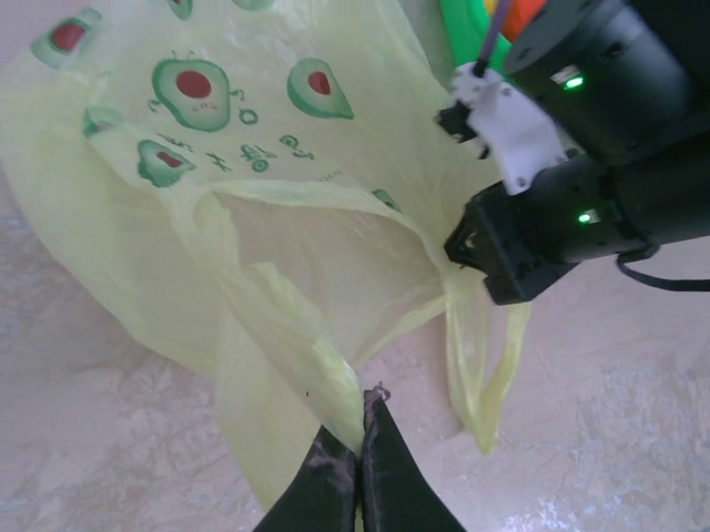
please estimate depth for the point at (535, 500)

About 315 millimeters.

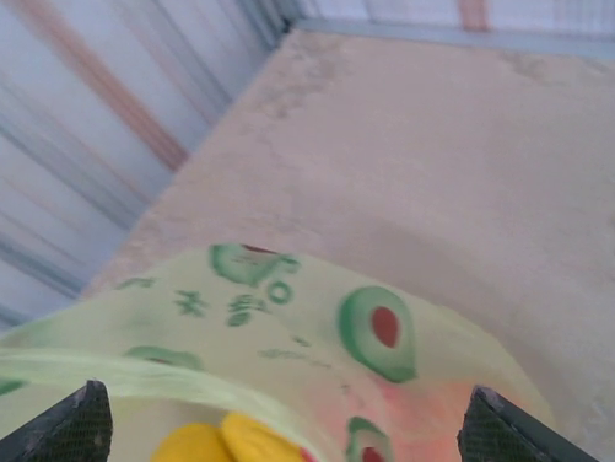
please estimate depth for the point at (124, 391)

About 197 millimeters.

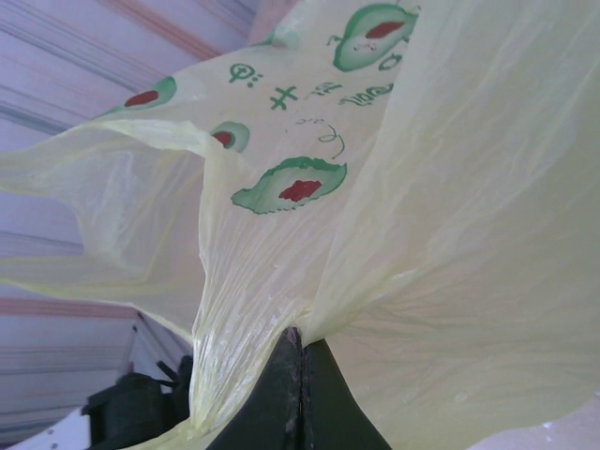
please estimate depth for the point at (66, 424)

About 402 millimeters.

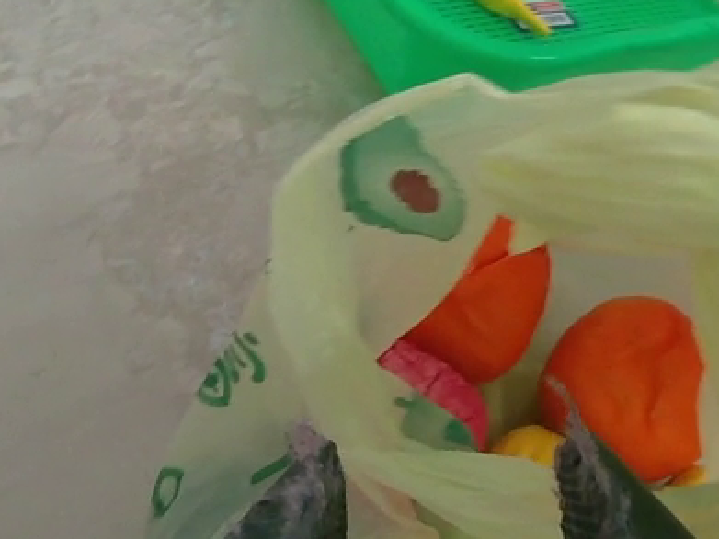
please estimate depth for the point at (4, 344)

About 295 millimeters.

